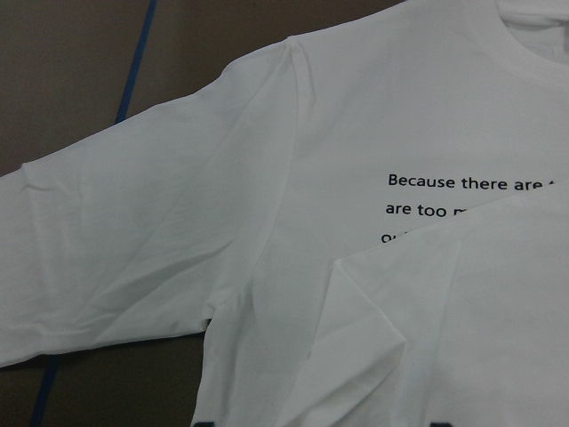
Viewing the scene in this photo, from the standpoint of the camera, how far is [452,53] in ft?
1.106

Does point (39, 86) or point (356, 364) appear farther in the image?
point (39, 86)

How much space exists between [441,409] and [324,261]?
0.112 metres

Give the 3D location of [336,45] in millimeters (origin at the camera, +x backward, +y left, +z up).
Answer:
(-368, -45, 149)

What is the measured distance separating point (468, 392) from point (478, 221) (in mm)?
108

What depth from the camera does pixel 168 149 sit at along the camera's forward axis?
36.0cm

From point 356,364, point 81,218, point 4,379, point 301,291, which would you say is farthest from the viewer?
point 81,218

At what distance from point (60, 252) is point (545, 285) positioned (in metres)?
0.356

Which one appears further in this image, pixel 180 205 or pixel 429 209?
pixel 180 205

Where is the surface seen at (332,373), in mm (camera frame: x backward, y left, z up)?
(-252, -29, -99)

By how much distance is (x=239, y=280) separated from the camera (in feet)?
0.960

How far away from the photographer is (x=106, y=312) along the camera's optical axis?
1.008 ft

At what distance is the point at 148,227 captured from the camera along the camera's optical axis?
331 mm

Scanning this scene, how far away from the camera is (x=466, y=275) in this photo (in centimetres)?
26.2

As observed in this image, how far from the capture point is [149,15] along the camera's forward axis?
1.464 ft

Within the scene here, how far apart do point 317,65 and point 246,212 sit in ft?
0.490

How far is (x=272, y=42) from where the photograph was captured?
1.279 ft

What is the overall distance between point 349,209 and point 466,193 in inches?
3.18

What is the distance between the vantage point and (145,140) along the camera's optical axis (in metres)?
0.370

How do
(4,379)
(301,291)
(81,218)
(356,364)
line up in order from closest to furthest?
(356,364) → (301,291) → (4,379) → (81,218)

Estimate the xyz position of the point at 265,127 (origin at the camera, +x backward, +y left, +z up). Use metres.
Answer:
(-0.346, 0.017, 0.071)

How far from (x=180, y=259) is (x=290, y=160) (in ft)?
0.375
